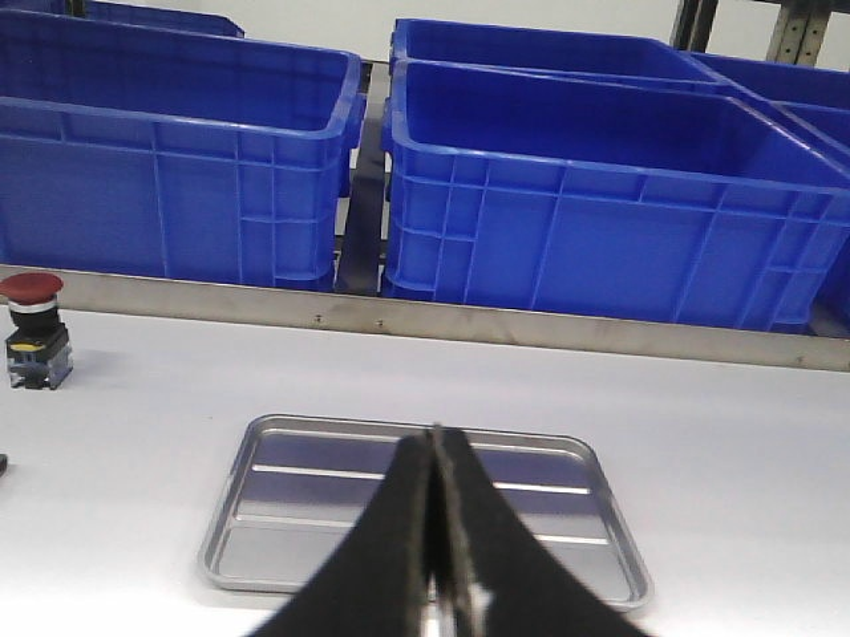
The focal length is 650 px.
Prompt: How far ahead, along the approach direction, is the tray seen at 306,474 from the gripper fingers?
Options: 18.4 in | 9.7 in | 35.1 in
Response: 9.7 in

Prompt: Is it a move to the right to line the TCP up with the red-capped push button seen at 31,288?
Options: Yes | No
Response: No

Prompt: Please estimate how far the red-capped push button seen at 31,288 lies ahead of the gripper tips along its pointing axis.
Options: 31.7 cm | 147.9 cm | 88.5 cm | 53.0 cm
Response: 31.7 cm

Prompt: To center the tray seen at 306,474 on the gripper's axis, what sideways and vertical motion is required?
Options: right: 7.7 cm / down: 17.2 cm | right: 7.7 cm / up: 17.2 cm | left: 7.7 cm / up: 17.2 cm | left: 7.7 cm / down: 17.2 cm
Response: left: 7.7 cm / down: 17.2 cm

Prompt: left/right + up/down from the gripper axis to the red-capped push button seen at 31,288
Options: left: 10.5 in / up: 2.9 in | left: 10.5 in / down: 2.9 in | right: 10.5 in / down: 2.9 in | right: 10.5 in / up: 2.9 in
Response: left: 10.5 in / down: 2.9 in

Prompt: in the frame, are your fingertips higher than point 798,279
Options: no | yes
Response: no

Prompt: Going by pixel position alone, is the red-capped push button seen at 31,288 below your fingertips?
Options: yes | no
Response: no

